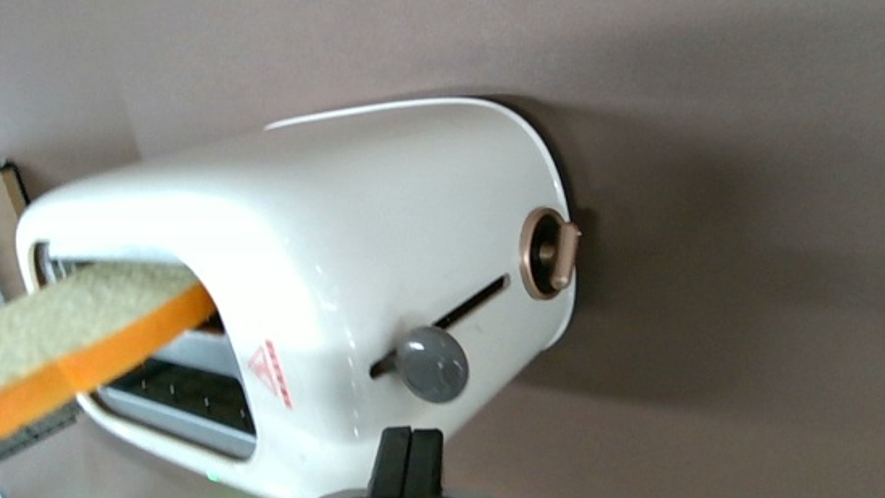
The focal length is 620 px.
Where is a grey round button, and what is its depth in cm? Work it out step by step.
Pixel: (431, 363)
Opposite edges: (406, 337), (460, 392)
Size in pixels = sqrt((460 - 406)^2 + (392 - 337)^2) = 77 px
Actual size ≈ 2.3 cm
Depth = focal length * actual size / size in pixels = 620 * 2.3 / 77 = 18.5 cm
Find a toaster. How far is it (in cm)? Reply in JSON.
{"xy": [381, 252], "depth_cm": 19.6}
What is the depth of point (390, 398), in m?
0.194
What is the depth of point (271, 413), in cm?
20.3
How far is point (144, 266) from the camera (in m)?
0.265
